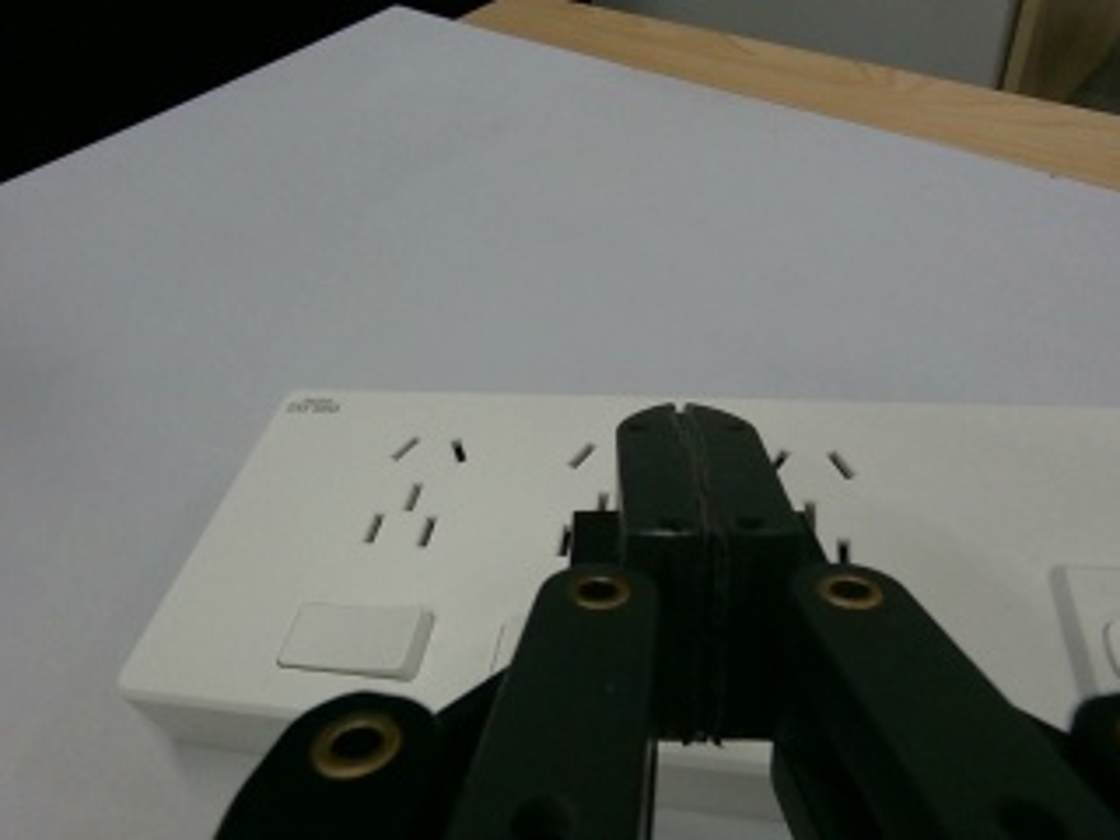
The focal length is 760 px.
[INFO] the power strip camera distance (centimetres): 16
[INFO] spatial distance the push switch located at (344, 638) to the power strip located at (383, 551) (centimetres): 2
